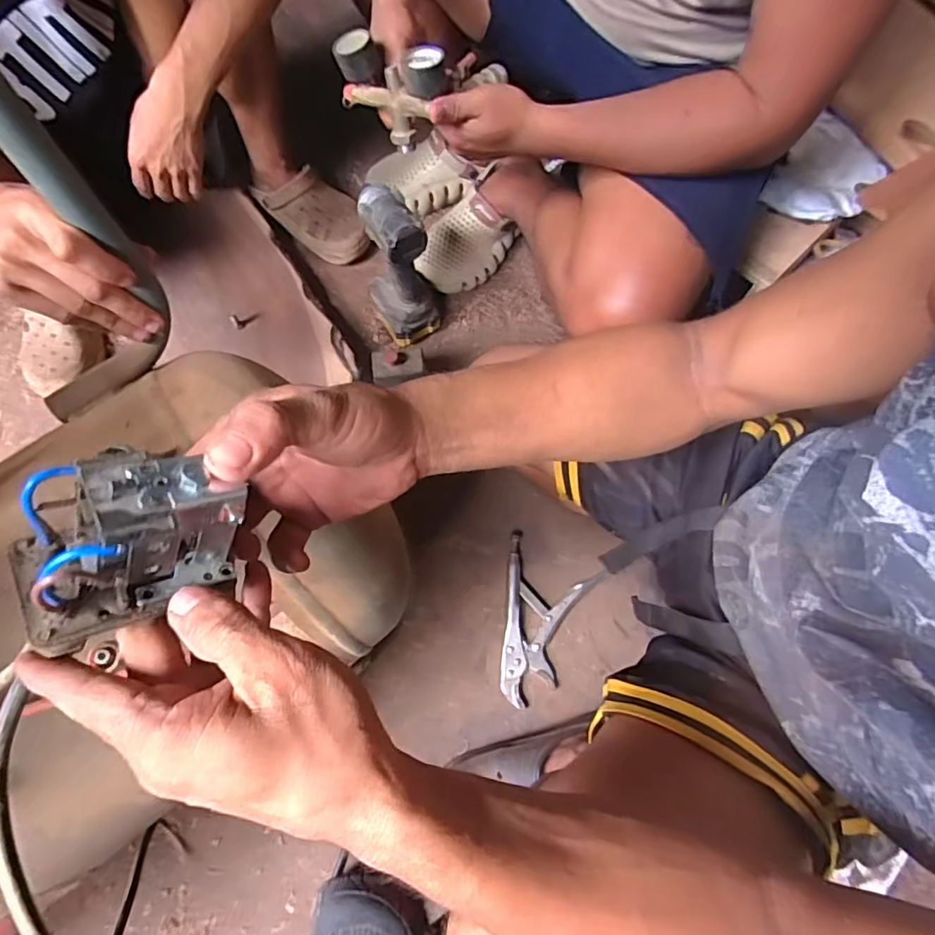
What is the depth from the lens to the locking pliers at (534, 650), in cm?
76.3
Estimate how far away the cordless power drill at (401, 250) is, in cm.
81.4
